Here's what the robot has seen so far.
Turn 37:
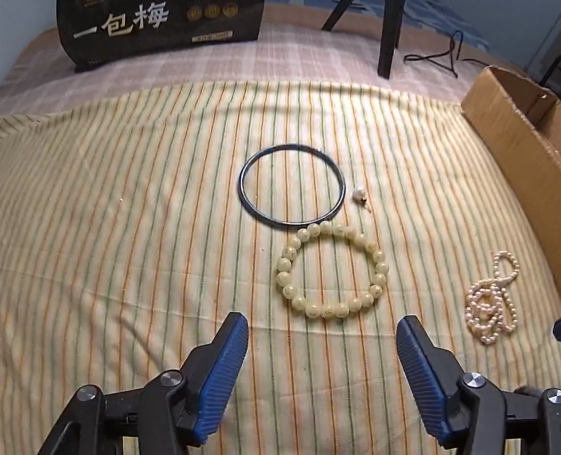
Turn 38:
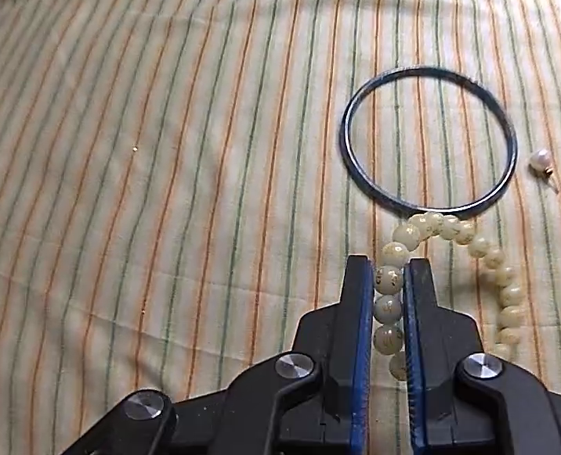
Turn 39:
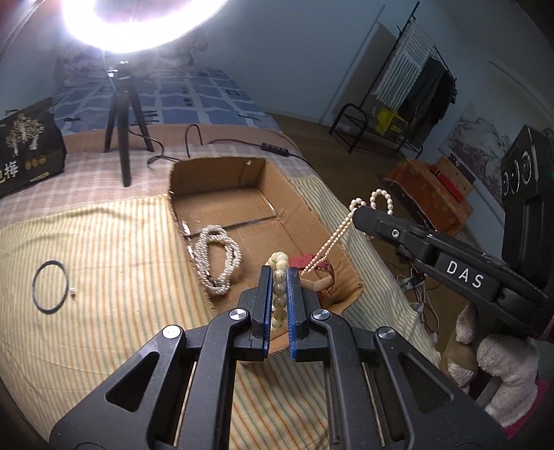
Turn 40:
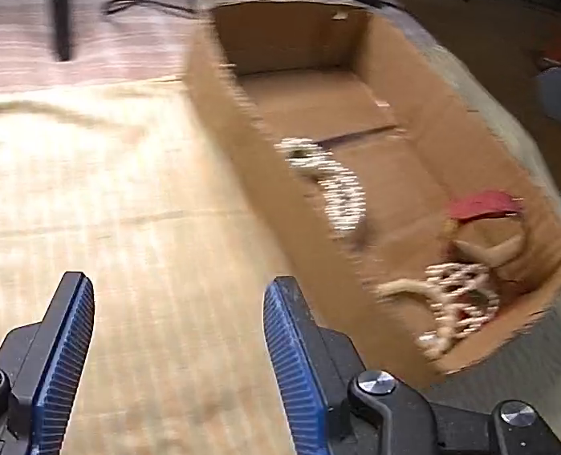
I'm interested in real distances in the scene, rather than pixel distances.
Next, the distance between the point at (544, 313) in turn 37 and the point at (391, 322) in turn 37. 13.7 cm
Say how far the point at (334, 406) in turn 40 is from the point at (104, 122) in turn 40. 25.7 cm
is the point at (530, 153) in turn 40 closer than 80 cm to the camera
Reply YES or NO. YES
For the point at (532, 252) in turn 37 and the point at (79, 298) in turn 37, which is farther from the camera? The point at (532, 252) in turn 37
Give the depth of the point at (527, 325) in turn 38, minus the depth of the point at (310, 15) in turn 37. -22.9 cm
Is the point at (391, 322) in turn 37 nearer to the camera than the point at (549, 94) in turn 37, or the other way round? The point at (391, 322) in turn 37
